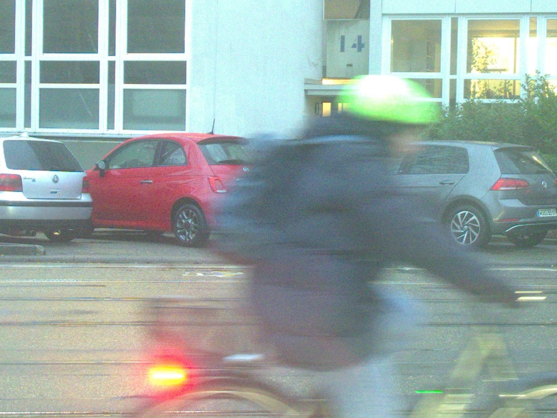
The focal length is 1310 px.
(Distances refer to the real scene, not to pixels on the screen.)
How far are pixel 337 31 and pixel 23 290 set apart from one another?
68.2 ft

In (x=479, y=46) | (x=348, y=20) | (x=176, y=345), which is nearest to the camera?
(x=176, y=345)

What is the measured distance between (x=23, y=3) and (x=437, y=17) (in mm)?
9437

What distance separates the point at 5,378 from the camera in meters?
7.71

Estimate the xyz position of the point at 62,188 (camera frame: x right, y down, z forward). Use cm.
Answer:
(-272, -25, 1642)

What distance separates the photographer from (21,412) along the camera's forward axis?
6.79m

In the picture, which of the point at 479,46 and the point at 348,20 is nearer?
the point at 479,46

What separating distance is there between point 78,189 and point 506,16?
15900 mm

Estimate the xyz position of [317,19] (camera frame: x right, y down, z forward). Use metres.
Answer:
(0.92, -4.42, 30.75)

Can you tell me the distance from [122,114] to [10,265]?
11072mm

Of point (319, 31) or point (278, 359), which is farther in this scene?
point (319, 31)

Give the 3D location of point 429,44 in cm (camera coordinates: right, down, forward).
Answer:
(389, -420, 3372)

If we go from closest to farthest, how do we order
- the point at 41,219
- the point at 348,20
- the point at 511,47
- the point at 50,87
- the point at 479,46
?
the point at 41,219, the point at 50,87, the point at 479,46, the point at 511,47, the point at 348,20

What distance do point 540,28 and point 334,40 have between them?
202 inches

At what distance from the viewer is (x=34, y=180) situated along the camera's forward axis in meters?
16.2

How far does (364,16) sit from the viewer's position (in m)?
36.2

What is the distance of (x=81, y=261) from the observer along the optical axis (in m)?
15.0

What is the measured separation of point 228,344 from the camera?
3891mm

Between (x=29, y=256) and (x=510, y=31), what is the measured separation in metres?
22.8

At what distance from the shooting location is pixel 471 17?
99.0 feet

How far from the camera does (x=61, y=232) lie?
56.8ft

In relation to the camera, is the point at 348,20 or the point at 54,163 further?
the point at 348,20

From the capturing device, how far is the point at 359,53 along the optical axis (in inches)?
1254
